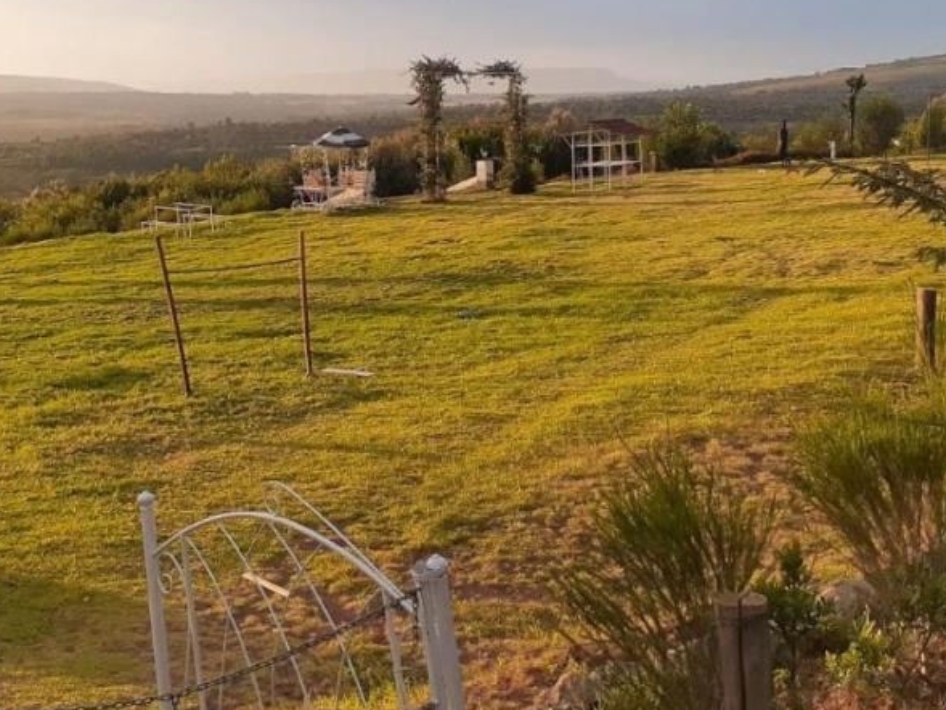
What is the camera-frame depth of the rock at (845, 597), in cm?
530.1
